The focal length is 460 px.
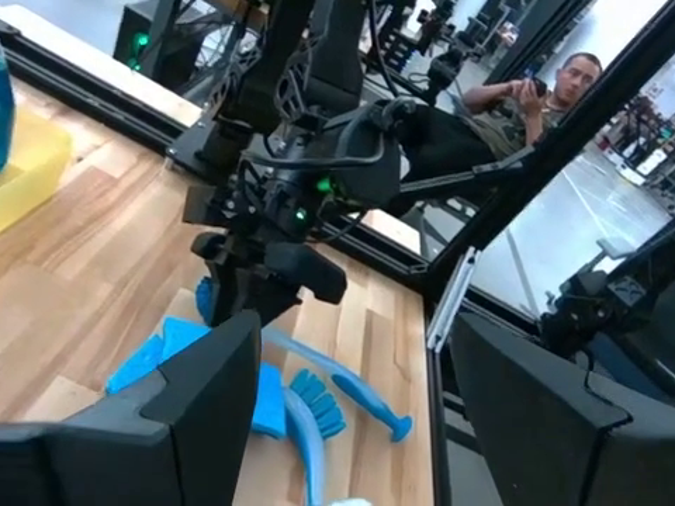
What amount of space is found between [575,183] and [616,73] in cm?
539.6

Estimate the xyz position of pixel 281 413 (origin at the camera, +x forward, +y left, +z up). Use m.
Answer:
(0.364, 0.045, -0.129)

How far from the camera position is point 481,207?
0.63m

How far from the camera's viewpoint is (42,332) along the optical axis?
0.37m

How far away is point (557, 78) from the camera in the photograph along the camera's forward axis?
2215mm

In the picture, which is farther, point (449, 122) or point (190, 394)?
point (449, 122)

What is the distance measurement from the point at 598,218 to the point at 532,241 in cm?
182.5

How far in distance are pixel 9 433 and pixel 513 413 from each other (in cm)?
7.4

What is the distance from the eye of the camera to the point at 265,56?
53.7cm

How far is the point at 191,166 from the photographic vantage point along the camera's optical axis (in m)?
0.61

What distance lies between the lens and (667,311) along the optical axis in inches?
77.48

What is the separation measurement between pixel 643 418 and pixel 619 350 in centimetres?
200.8

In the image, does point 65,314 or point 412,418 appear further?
point 412,418

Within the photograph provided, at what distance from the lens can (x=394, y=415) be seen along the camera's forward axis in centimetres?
47.9

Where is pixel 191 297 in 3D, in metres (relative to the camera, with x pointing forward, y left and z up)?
(0.478, 0.155, -0.047)

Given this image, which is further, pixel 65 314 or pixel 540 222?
pixel 540 222

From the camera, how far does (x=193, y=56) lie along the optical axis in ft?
6.89
